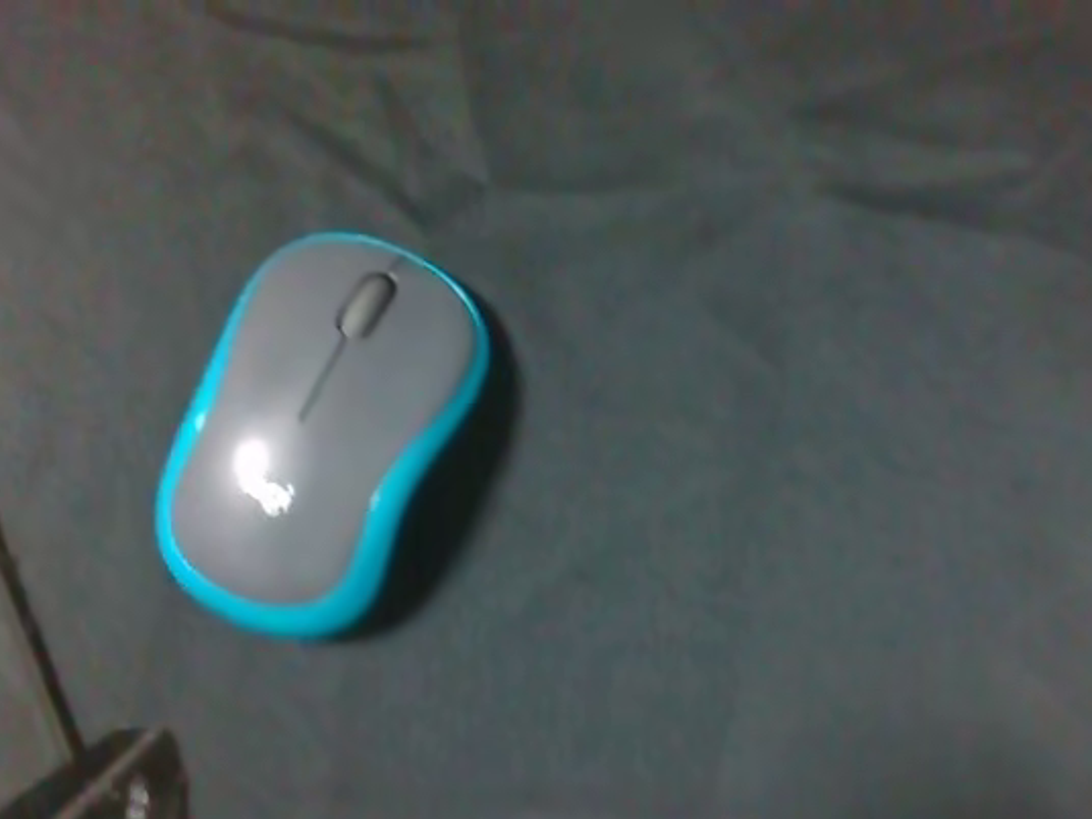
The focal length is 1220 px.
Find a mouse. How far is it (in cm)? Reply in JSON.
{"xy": [345, 371], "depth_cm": 28.5}
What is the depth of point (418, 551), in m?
0.32
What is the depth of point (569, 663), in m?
0.32
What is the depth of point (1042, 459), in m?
0.33
